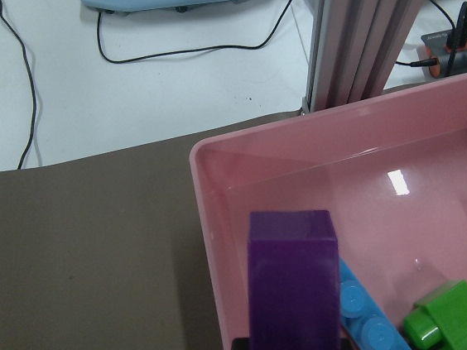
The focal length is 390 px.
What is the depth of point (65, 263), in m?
0.356
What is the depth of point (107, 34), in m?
0.586
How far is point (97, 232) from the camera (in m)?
0.364
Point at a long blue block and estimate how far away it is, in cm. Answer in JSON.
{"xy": [363, 317], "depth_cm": 30.2}
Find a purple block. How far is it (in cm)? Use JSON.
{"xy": [295, 280], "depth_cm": 11.1}
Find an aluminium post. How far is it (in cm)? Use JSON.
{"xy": [373, 19], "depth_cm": 24.5}
